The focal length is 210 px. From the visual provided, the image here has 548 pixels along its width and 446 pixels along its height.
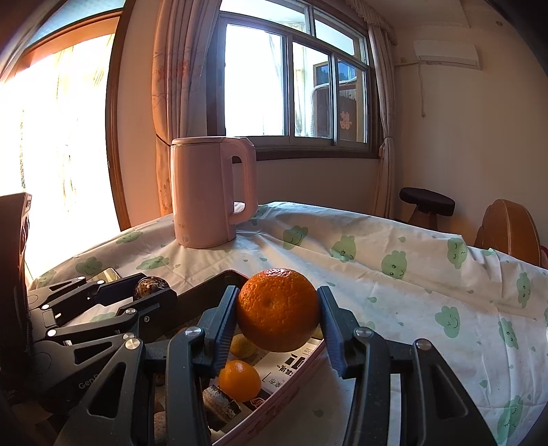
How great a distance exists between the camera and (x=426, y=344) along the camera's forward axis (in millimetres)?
60

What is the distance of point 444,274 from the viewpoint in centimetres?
25.2

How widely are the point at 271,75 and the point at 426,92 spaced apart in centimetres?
179.2

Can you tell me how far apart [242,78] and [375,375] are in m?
1.455

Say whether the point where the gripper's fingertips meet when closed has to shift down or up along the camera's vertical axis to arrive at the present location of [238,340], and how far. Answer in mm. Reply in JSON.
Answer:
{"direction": "down", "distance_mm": 63}

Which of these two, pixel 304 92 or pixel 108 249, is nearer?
pixel 108 249

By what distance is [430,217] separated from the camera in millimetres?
1568

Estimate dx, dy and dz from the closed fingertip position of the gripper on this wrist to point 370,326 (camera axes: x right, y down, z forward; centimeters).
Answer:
(10.8, 6.7, 8.1)

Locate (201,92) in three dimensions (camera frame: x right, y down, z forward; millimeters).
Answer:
(-382, -733, 840)

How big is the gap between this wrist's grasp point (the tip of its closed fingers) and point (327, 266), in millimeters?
212

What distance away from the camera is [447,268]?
255 mm

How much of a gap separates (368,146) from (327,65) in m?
0.952

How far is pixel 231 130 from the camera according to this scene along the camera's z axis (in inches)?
45.02

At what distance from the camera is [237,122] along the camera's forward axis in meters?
1.152

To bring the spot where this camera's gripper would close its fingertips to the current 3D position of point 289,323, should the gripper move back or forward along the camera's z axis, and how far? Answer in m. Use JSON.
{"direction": "back", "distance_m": 0.038}

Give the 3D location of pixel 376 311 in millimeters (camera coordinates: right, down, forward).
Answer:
(127, 95, 234)

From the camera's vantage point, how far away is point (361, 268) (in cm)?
30.9

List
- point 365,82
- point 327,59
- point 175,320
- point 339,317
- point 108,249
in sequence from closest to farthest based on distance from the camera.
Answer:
point 339,317
point 175,320
point 108,249
point 327,59
point 365,82

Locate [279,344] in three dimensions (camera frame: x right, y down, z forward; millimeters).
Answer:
(1, 52, 92)

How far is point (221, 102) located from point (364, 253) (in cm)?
110.1

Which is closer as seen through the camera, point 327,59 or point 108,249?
point 108,249

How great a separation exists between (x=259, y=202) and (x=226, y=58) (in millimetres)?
988

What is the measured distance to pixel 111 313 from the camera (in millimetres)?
215

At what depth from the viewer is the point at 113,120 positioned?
65.3 centimetres

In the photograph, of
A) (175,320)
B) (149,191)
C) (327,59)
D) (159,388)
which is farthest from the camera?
(327,59)

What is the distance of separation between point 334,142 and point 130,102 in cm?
157.0
